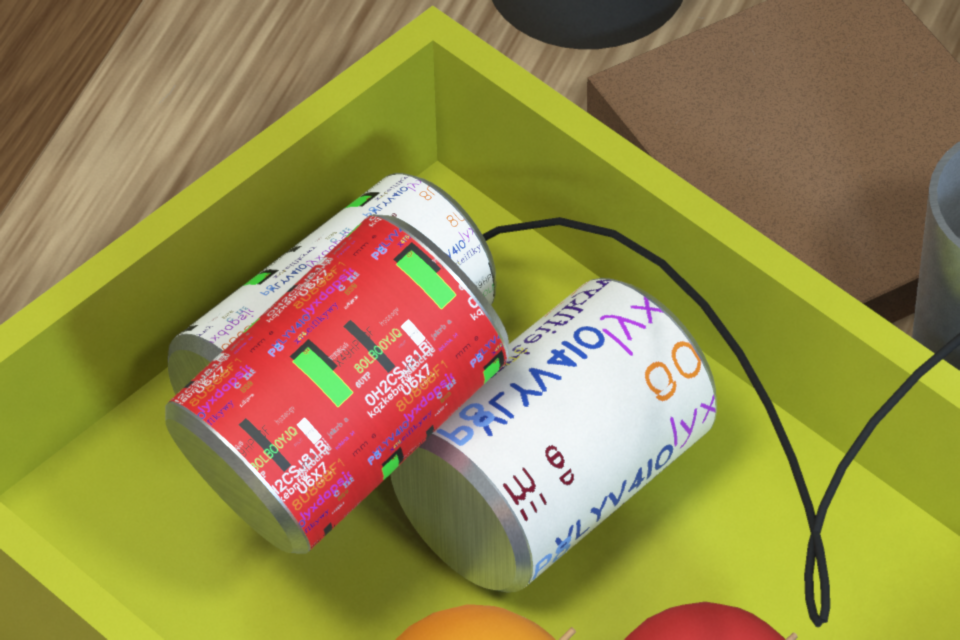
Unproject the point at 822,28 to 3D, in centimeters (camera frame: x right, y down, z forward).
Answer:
(14.4, -12.2, 158.4)

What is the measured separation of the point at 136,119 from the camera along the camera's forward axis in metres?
1.589

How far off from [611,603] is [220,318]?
0.602ft

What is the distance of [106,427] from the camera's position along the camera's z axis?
1480 millimetres

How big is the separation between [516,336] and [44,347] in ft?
0.645

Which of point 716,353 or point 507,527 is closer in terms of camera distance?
point 507,527

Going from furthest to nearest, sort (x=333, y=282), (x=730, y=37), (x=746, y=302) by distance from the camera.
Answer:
1. (x=730, y=37)
2. (x=746, y=302)
3. (x=333, y=282)

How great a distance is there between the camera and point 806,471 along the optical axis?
4.791ft

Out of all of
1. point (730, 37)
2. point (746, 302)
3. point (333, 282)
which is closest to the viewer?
point (333, 282)

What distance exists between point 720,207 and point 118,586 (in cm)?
27.2

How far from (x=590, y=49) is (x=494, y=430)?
28.0 cm

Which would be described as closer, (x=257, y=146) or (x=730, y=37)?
(x=257, y=146)

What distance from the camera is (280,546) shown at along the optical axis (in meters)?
1.368

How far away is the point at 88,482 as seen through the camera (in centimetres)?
146.3

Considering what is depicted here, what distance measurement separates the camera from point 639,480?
1.416 m

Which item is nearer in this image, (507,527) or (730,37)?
(507,527)

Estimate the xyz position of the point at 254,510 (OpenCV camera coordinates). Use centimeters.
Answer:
(-8.1, 6.8, 135.4)

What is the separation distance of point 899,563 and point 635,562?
10.0 cm

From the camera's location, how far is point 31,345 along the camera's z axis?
4.652 ft

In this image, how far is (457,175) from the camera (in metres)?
1.561

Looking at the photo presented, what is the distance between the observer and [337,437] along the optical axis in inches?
52.49

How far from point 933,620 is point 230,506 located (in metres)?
0.267

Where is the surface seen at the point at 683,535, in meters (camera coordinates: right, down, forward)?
(0.078, 0.082, 1.442)
